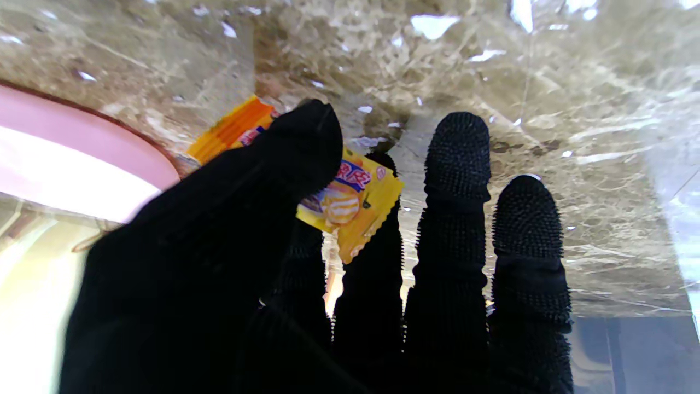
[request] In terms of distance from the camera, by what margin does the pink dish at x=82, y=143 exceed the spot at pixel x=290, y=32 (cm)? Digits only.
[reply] 4.6
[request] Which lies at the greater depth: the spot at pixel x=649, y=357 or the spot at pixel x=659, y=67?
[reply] spot at pixel x=649, y=357
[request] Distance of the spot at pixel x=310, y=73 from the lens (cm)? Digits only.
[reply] 10.0
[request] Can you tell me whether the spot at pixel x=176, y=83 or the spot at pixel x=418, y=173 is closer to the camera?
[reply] spot at pixel x=176, y=83
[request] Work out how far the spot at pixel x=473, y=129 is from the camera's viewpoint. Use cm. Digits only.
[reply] 9.6
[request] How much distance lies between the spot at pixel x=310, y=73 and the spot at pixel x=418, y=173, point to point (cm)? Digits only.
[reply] 7.3
